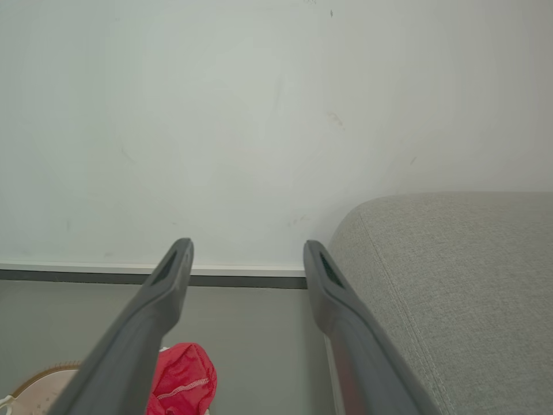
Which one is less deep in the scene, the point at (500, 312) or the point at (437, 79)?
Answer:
point at (500, 312)
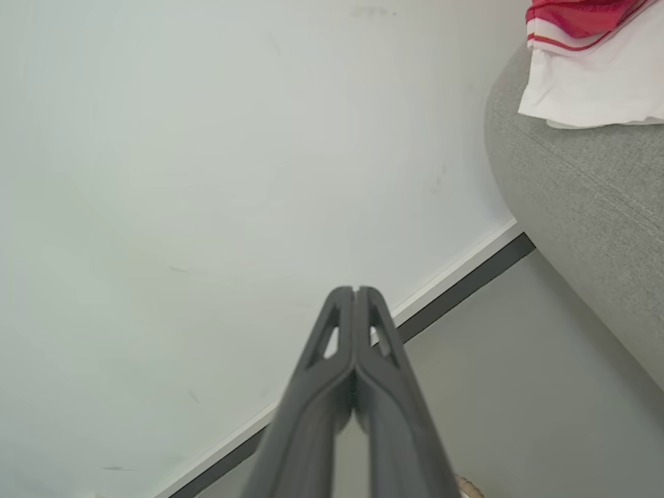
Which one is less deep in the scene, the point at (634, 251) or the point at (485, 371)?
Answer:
point at (634, 251)
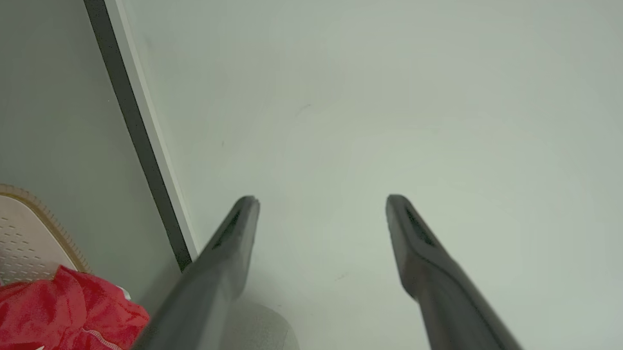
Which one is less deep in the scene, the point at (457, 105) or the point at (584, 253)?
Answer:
point at (457, 105)
